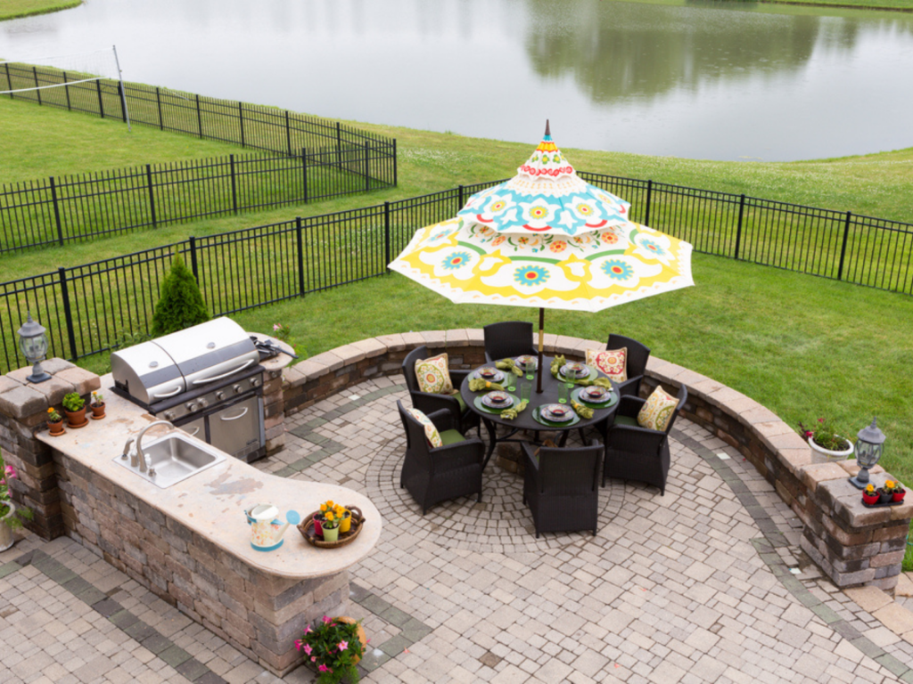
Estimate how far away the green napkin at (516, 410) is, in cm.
851.6
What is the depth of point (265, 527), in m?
5.719
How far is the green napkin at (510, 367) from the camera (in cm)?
972.7
